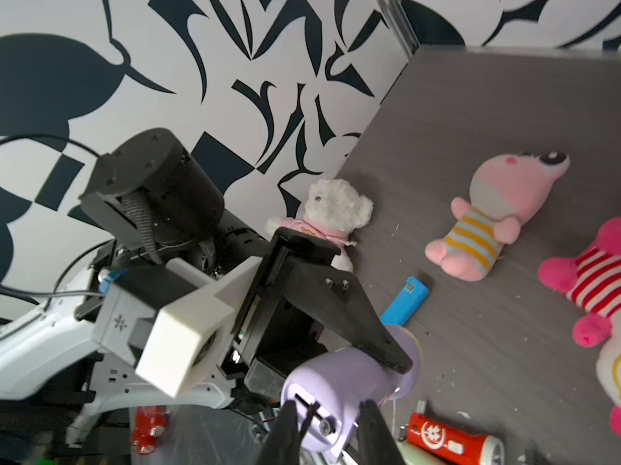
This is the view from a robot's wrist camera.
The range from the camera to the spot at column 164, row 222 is 0.21 m.
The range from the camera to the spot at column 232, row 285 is 0.17 m.
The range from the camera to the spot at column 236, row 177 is 0.73 m.
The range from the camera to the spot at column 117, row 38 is 0.53 m.
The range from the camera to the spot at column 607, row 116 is 0.41 m.
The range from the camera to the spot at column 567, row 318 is 0.36 m.
